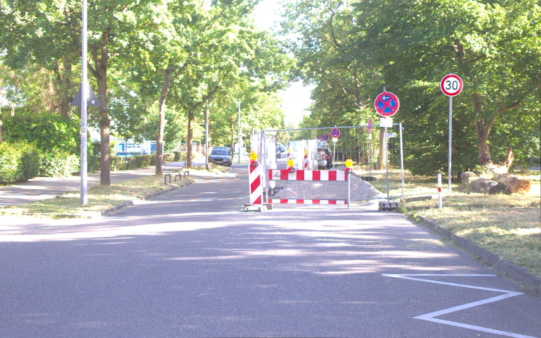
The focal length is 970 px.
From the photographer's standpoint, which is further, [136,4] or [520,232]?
[136,4]

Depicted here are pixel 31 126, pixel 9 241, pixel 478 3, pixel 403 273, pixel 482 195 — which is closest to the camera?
pixel 403 273

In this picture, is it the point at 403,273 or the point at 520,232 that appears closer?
the point at 403,273

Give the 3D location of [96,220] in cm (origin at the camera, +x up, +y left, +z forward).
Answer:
(-129, 405, 2275)

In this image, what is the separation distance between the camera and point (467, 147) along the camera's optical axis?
3725 centimetres

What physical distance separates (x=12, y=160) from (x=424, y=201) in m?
18.7

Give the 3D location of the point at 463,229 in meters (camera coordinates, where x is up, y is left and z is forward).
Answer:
(-1.06, -3.26, 16.18)

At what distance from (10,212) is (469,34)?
19.1 metres

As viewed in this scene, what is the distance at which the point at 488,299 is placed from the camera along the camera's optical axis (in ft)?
32.3

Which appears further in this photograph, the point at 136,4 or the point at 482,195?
the point at 136,4

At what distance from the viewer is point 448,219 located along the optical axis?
18.4 metres

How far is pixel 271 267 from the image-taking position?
40.4 feet

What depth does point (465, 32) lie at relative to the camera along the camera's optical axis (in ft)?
97.2

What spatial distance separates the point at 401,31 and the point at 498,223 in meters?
15.7

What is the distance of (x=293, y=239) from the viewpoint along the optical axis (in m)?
16.2

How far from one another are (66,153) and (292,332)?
3971 cm

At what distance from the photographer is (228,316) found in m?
8.94

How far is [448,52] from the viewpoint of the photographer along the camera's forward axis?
115ft

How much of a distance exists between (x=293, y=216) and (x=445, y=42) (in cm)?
1051

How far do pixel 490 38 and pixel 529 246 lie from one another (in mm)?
17912

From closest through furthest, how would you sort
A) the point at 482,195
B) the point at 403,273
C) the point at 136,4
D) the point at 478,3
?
the point at 403,273
the point at 482,195
the point at 478,3
the point at 136,4

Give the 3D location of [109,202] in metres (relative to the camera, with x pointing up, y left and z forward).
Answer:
(-1.00, 4.39, 26.53)

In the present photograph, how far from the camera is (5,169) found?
1420 inches
